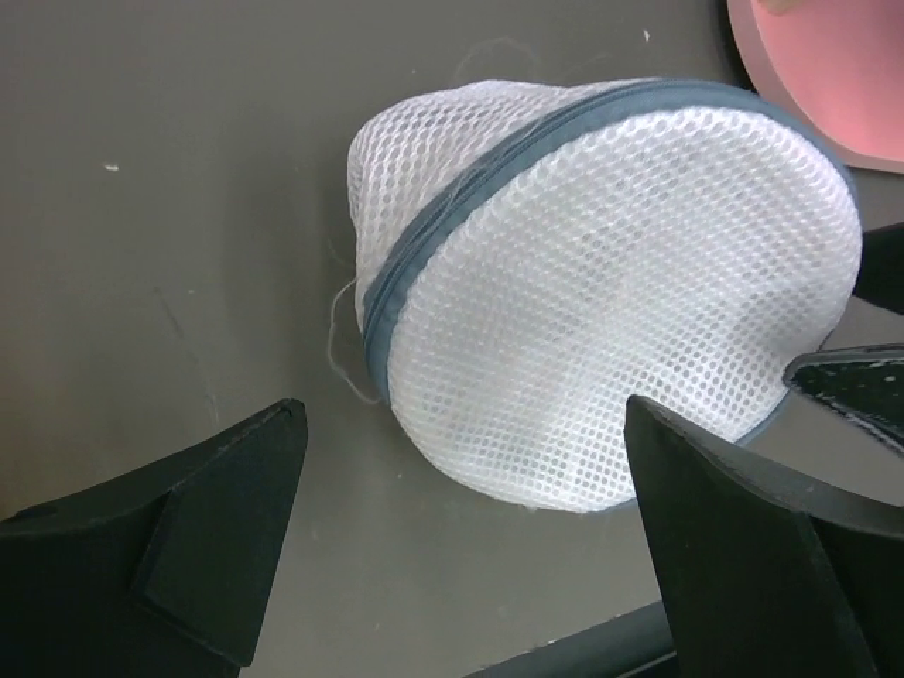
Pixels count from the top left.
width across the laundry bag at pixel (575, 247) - 158 millimeters
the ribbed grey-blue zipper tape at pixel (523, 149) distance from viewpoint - 134 millimeters
